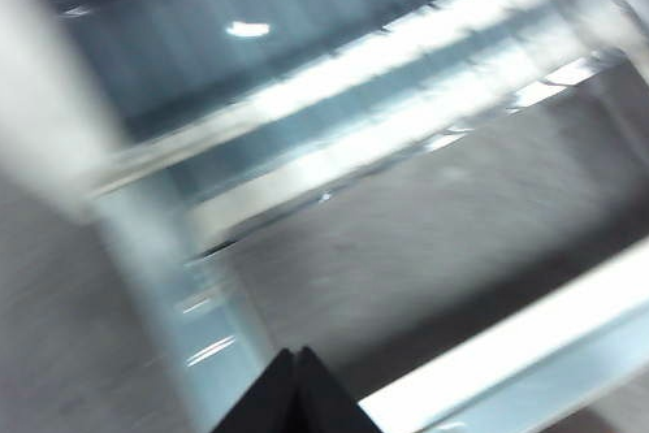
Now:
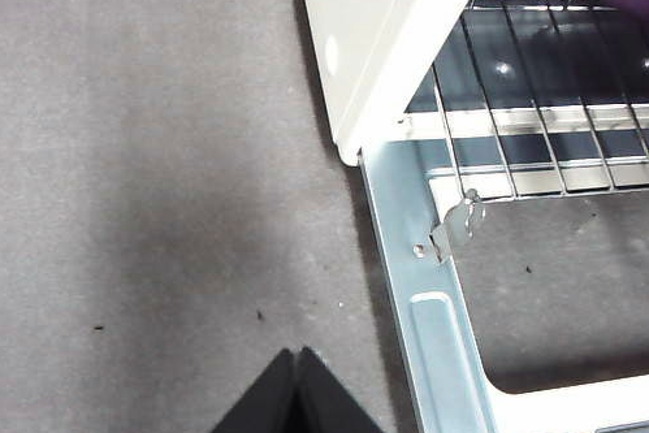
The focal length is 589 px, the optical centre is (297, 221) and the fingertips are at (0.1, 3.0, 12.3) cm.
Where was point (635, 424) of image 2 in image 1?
[460, 404]
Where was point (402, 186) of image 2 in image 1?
[153, 234]
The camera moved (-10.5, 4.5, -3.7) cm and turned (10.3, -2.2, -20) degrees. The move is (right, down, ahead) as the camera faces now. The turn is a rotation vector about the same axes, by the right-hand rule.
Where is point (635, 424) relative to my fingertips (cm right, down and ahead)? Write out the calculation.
Same point in image 1: (460, 404)
Lens distortion: small
Without the rotation = (460, 404) rotated by (-10.3, 2.2, 20) degrees = (400, 584)
Shift in x = 400 - 635 = -235 px
Pixels from centre = 400 - 297 = 103 px
Depth = (focal length · move right - pixels from centre · move ahead) / shift = (589 · (-10.5) - 103 · (-3.7)) / (-235) = (-6184.5 - (-381.1)) / (-235) = -5803.4 / (-235) = 24.7 cm
Right of the camera = (x - centre x) · depth / focal length = (635 - 297) · 24.7 / 589 = 14.2 cm
Down from the camera = (y - centre y) · depth / focal length = (424 - 221) · 24.7 / 589 = 8.5 cm
From the fingertips = (right, down, depth) - fingertips = (14.2, 8.5, 24.7) - (0.1, 3.0, 12.3) = (14.1, 5.5, 12.4) cm
Would the fingertips close on that exact spot? no
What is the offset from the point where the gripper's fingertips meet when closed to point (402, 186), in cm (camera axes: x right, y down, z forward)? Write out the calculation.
Same point in image 1: (153, 234)
Lens distortion: small
Without the rotation = (153, 234) rotated by (-10.3, 2.2, 20) degrees = (161, 292)
Shift in x = 161 - 402 = -241 px
Pixels from centre = 161 - 297 = -136 px
Depth = (focal length · move right - pixels from centre · move ahead) / shift = (589 · (-10.5) - (-136) · (-3.7)) / (-241) = (-6184.5 - 503.2) / (-241) = -6687.7 / (-241) = 27.7 cm
Right of the camera = (x - centre x) · depth / focal length = (402 - 297) · 27.7 / 589 = 4.9 cm
Down from the camera = (y - centre y) · depth / focal length = (186 - 221) · 27.7 / 589 = -1.6 cm
From the fingertips = (right, down, depth) - fingertips = (4.9, -1.6, 27.7) - (0.1, 3.0, 12.3) = (4.8, -4.6, 15.4) cm
Would the fingertips close on that exact spot? no
